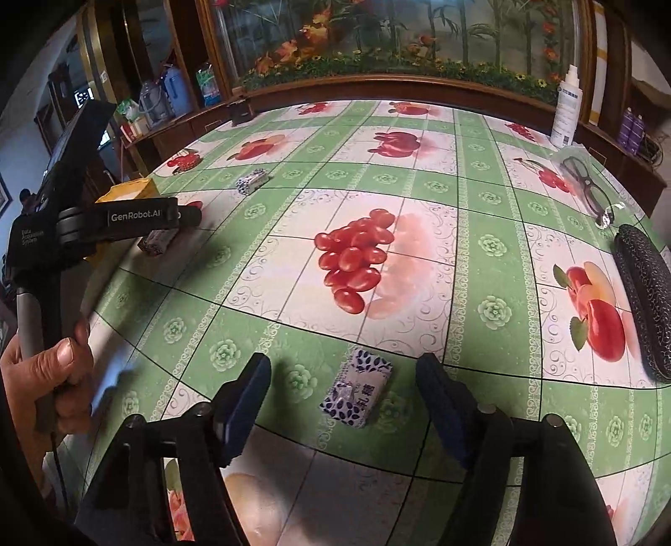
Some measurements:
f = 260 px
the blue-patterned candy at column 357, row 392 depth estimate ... 10.3 centimetres
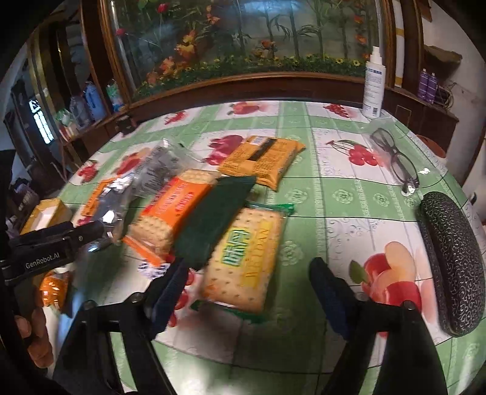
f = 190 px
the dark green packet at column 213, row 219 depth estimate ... 15.3 centimetres
